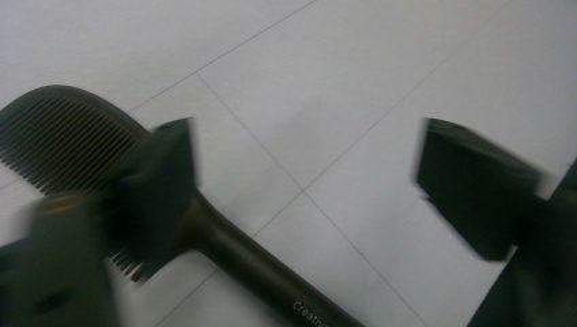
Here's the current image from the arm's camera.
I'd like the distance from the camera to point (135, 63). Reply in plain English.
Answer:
The camera sees point (135, 63) at a depth of 0.17 m.
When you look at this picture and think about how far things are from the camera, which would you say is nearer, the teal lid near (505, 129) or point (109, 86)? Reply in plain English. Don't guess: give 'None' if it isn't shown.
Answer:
None
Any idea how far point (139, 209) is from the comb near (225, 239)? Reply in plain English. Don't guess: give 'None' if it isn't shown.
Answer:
From point (139, 209) to the comb near (225, 239) it is 0.07 m.
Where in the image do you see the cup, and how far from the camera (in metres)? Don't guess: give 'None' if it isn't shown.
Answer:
None
